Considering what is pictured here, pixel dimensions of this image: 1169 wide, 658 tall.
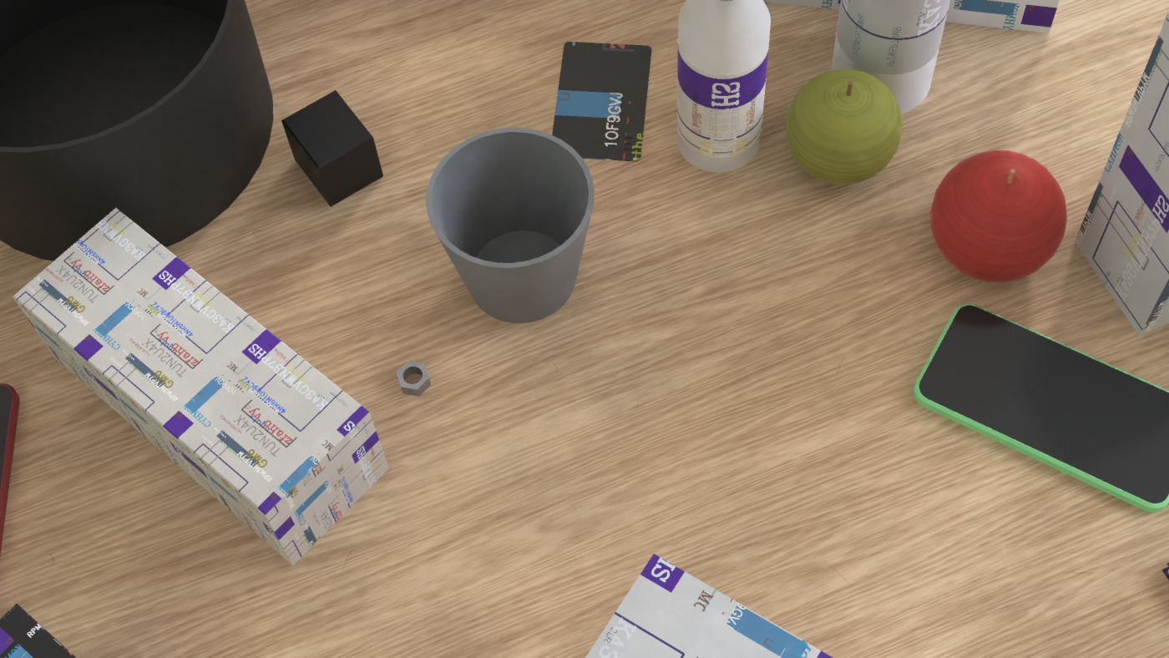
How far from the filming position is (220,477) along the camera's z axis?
80.1 cm

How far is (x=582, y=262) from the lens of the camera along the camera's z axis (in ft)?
3.054

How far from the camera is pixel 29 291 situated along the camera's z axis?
33.70 inches

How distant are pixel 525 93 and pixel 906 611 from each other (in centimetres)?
38.5

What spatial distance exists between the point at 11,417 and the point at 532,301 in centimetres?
28.9

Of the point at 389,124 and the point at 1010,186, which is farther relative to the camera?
the point at 389,124

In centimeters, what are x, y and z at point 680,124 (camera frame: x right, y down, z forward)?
(5.5, -11.8, 94.1)

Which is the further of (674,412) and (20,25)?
(20,25)

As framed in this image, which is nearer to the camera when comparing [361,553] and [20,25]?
[361,553]

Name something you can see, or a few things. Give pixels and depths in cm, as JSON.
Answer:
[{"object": "card", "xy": [603, 99], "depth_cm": 98.5}, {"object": "box", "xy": [205, 383], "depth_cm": 82.5}]

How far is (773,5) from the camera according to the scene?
1016 millimetres

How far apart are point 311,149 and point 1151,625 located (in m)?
0.515

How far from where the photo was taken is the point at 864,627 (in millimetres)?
819

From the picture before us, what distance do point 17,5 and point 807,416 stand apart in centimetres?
54.1

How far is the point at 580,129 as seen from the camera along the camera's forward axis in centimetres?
97.5

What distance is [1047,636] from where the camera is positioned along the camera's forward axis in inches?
32.01

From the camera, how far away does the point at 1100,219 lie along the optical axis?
885mm

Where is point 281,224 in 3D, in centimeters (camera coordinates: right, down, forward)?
(-17.6, -6.1, 95.2)
